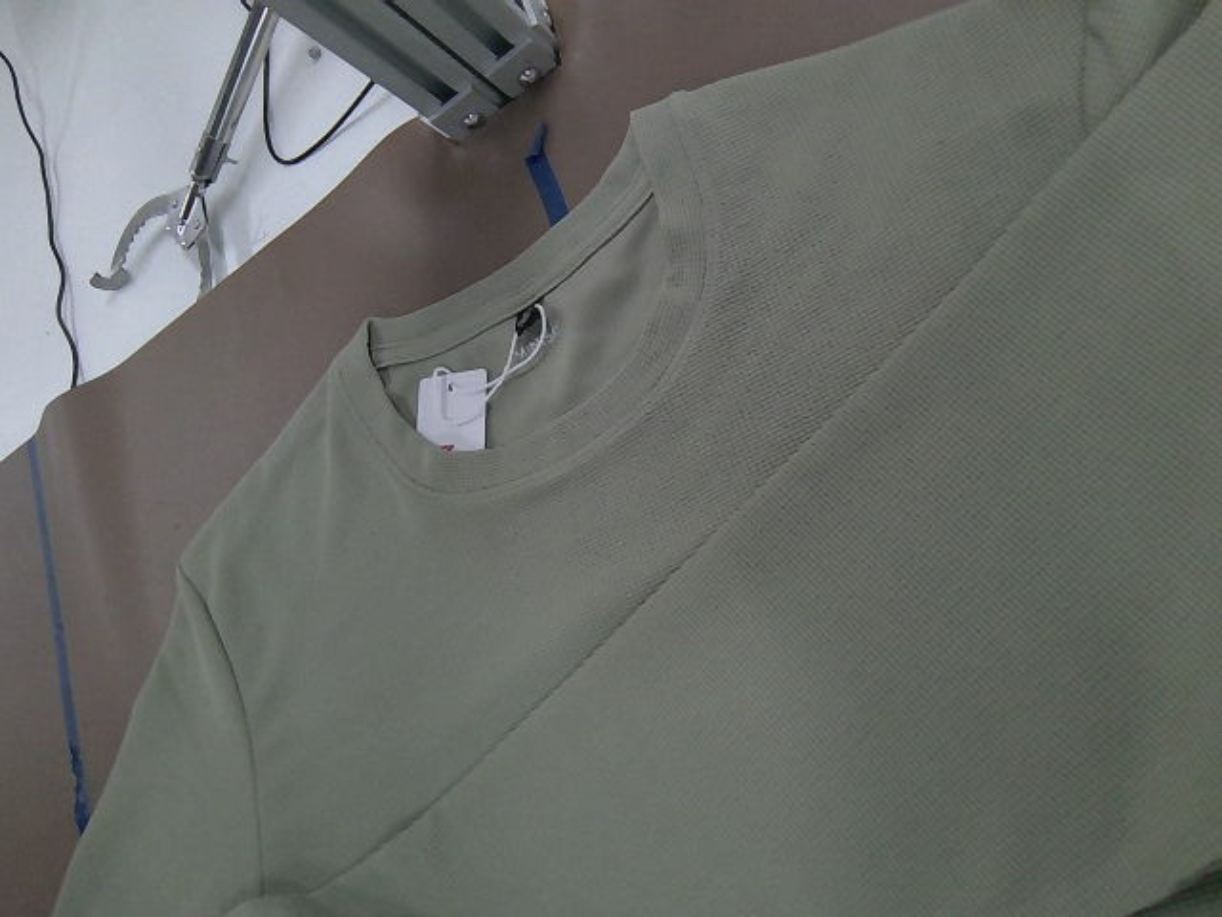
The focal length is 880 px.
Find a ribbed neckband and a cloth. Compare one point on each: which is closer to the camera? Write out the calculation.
Ribbed neckband: at (652, 167), depth: about 36.1 cm
Cloth: at (808, 602), depth: about 30.7 cm
Compare the depths: 30.7 < 36.1
Closer: cloth
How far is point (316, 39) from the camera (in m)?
0.33
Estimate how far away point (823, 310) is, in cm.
31.9
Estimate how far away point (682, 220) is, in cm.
35.1
